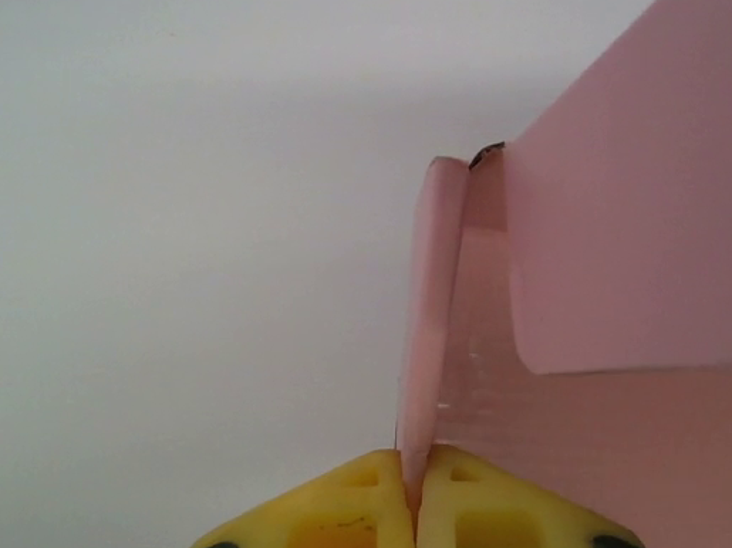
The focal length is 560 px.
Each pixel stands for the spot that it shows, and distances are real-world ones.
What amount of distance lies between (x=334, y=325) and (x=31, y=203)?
192 mm

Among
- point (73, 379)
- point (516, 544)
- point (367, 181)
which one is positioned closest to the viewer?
point (516, 544)

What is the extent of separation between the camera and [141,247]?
30.5cm

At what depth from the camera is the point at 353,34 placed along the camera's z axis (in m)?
0.39

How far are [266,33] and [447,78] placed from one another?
0.13 meters

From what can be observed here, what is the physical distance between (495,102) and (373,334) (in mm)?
174

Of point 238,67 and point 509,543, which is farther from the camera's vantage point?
point 238,67

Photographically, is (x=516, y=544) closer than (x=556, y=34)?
Yes

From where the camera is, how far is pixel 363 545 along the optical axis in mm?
72

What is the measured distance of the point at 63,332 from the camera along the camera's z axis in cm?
28.3

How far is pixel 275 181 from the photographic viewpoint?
1.063ft

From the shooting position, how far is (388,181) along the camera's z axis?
320 millimetres

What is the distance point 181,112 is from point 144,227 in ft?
0.29

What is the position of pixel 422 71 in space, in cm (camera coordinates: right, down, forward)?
(3.7, -13.3, 36.3)

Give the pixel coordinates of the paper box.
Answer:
(685,146)

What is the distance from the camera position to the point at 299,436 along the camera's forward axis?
0.25 m

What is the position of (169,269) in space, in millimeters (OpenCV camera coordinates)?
(-103, -3, 298)

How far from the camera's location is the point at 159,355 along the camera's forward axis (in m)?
0.27
